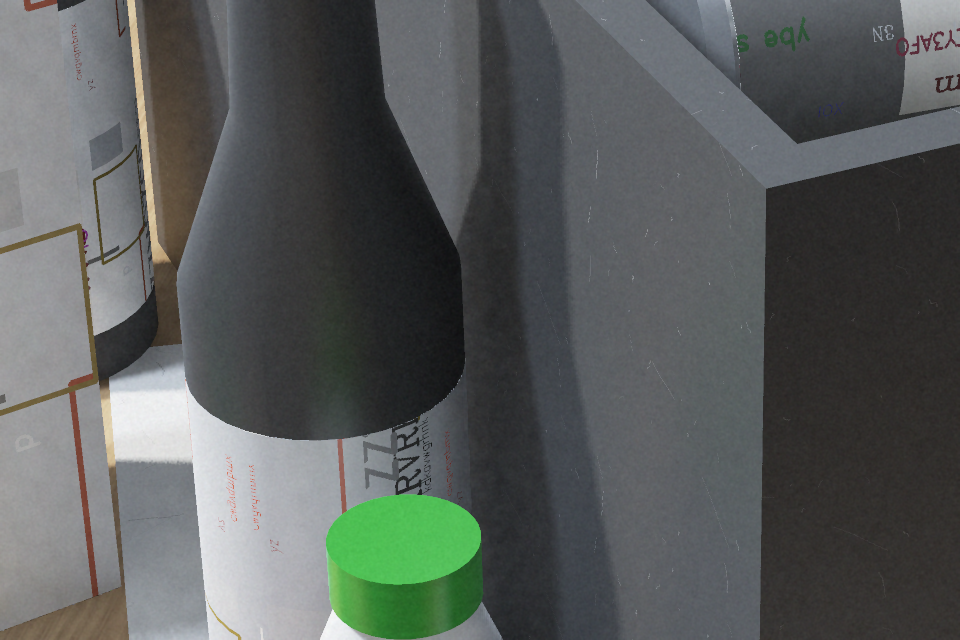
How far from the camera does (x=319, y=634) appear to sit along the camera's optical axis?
0.708m

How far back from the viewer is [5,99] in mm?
757

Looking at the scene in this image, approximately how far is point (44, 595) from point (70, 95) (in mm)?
137

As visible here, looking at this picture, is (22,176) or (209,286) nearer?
(209,286)

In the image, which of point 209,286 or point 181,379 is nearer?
point 209,286

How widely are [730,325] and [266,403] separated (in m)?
0.133

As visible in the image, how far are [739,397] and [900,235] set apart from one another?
1.65 inches

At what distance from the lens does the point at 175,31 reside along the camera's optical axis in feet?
2.977

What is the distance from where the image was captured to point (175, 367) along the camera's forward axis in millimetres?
925

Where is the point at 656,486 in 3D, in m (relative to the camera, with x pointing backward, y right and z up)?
(-0.634, 0.034, -0.032)

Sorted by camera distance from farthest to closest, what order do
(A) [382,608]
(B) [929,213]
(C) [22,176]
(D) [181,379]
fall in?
(D) [181,379] > (C) [22,176] > (A) [382,608] > (B) [929,213]

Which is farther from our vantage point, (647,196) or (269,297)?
(269,297)

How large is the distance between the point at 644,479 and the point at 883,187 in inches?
3.97

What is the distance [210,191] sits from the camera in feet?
2.226

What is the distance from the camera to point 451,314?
0.688 m

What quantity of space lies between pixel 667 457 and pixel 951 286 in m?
0.073

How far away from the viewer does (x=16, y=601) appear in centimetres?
82.3

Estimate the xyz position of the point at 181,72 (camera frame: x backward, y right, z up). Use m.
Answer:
(-0.911, -0.082, 0.068)

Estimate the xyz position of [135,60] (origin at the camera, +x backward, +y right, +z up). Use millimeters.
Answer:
(-1092, -114, 86)

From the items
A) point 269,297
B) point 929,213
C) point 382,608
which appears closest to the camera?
point 929,213

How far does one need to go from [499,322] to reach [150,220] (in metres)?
0.319

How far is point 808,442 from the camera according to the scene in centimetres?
58.3

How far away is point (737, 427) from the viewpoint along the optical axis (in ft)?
1.930
